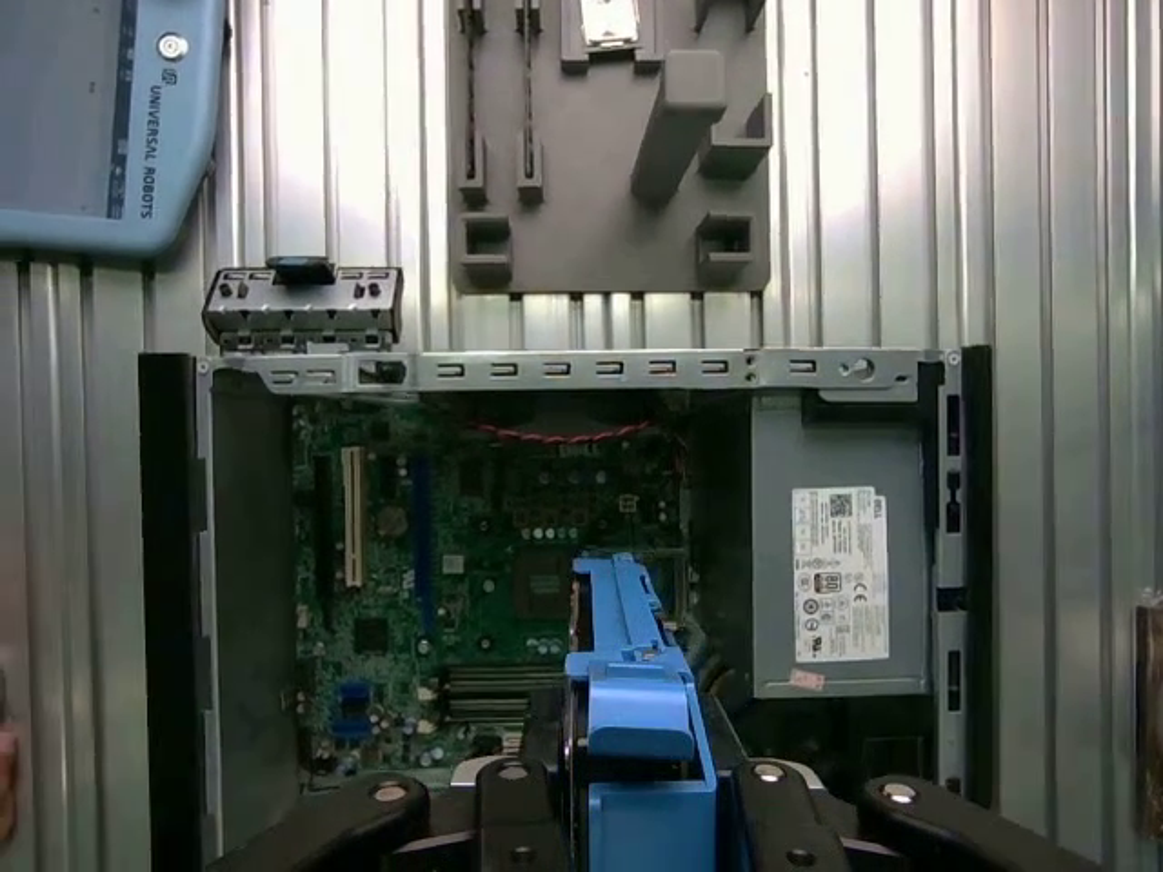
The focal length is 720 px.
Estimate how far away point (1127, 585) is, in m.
0.490
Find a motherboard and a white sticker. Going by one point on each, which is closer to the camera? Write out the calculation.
Motherboard: at (442, 525), depth ≈ 45.3 cm
White sticker: at (838, 522), depth ≈ 31.9 cm
Depths: 31.9 < 45.3
Closer: white sticker
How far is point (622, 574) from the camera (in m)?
0.232
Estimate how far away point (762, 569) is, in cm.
31.8
